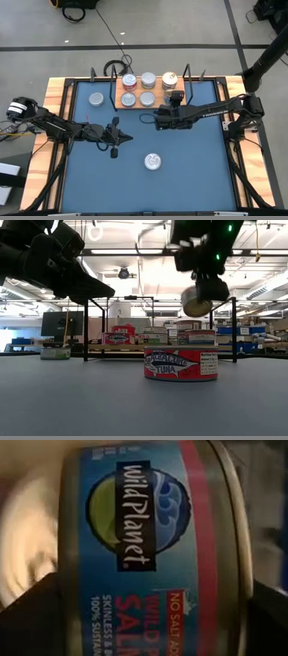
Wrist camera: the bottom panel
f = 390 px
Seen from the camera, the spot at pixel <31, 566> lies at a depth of 195 millimetres.
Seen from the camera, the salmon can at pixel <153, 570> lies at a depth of 90 millimetres.
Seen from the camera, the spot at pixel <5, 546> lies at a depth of 176 millimetres.
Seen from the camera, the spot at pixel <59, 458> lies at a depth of 265 millimetres.
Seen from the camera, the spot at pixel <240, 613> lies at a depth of 91 millimetres.
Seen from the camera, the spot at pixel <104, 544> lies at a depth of 90 millimetres.
